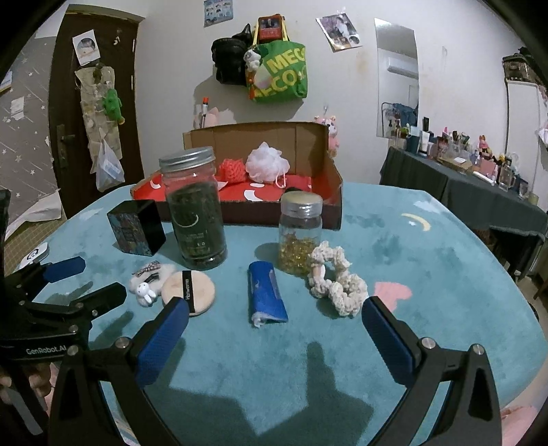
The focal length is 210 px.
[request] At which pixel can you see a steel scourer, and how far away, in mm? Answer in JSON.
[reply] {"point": null, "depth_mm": null}
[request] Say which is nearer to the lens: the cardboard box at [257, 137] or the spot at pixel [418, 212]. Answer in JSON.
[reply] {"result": "spot at pixel [418, 212]"}
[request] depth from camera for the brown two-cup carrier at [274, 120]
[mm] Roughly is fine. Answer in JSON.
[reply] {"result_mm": null}
